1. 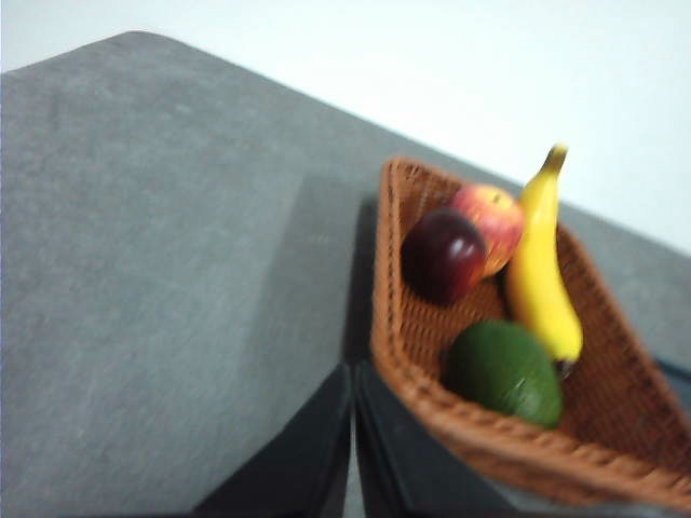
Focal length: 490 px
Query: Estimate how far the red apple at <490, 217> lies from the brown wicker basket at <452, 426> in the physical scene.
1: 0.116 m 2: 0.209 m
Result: 2: 0.209 m
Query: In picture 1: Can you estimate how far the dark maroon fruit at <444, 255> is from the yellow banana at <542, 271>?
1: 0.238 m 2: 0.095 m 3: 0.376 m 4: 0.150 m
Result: 2: 0.095 m
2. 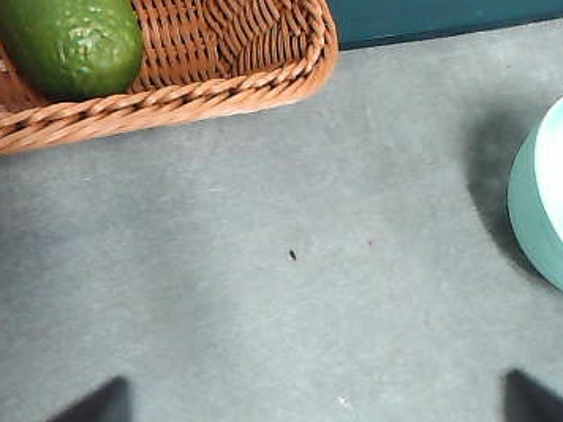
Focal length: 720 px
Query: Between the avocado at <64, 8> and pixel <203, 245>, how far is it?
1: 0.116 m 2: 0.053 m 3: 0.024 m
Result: 1: 0.116 m
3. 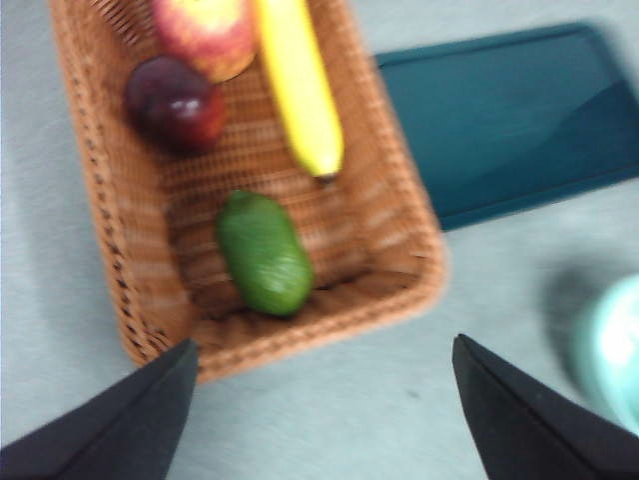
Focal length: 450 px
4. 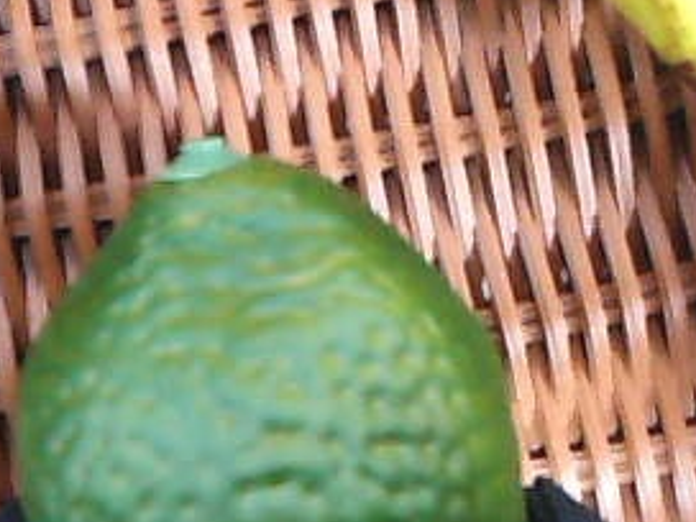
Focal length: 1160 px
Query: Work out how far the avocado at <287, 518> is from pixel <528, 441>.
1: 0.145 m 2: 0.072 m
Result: 2: 0.072 m
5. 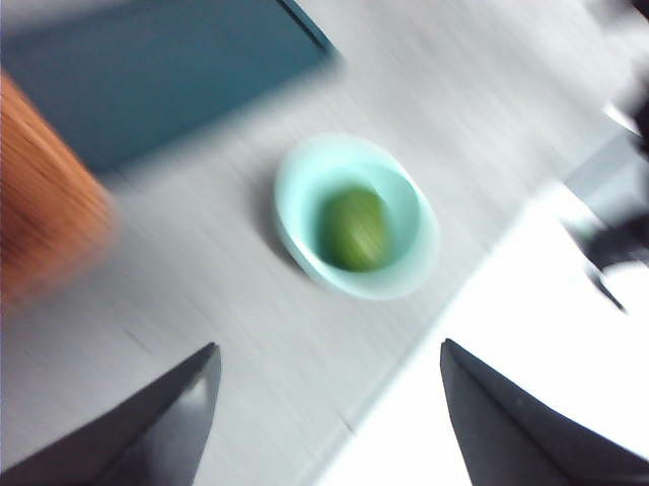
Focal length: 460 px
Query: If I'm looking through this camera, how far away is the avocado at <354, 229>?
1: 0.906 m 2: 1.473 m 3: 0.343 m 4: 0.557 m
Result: 3: 0.343 m
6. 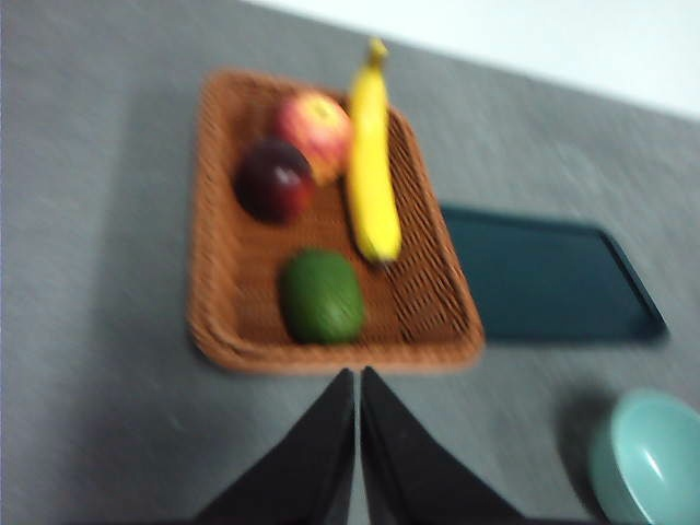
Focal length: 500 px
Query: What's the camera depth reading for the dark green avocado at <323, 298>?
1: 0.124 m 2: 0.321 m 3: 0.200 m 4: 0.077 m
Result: 2: 0.321 m
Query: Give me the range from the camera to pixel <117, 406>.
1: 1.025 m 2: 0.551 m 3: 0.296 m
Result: 3: 0.296 m
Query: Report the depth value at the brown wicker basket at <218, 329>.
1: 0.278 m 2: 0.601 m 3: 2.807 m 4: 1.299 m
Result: 1: 0.278 m
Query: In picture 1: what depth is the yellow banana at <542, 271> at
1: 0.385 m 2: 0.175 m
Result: 1: 0.385 m
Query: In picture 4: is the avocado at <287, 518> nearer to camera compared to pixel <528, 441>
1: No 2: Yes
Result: 2: Yes
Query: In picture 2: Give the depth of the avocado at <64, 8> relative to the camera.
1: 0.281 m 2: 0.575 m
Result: 1: 0.281 m
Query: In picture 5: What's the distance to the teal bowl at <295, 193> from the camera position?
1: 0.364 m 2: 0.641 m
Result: 1: 0.364 m
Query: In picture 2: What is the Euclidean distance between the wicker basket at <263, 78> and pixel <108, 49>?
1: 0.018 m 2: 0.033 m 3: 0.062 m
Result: 3: 0.062 m
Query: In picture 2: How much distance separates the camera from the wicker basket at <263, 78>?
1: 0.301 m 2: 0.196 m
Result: 1: 0.301 m
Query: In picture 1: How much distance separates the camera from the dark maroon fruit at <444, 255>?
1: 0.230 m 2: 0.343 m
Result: 2: 0.343 m
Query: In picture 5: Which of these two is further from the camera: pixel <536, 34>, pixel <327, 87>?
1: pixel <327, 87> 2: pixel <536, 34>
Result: 2: pixel <536, 34>
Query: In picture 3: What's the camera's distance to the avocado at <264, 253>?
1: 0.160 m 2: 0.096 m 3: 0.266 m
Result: 3: 0.266 m
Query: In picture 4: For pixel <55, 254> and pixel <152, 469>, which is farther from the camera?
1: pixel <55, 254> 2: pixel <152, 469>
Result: 1: pixel <55, 254>
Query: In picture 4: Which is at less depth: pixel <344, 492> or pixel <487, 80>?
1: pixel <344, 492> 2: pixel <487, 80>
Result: 1: pixel <344, 492>
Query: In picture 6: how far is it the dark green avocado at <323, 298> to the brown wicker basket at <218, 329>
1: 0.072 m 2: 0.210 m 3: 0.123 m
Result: 1: 0.072 m
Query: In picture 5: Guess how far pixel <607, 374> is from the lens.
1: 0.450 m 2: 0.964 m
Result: 1: 0.450 m
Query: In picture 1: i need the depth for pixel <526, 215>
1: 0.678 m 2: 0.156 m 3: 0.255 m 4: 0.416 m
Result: 4: 0.416 m
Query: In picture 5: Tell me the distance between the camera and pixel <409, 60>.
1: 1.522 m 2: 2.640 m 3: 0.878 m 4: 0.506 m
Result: 4: 0.506 m
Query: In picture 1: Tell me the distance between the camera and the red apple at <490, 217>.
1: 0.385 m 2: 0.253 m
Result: 1: 0.385 m
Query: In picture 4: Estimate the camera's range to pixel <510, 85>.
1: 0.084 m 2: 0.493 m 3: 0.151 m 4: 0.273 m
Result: 3: 0.151 m
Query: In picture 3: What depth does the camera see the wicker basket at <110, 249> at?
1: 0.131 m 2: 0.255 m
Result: 2: 0.255 m
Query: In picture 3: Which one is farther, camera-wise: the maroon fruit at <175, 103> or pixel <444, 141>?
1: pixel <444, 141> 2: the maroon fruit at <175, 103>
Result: 1: pixel <444, 141>
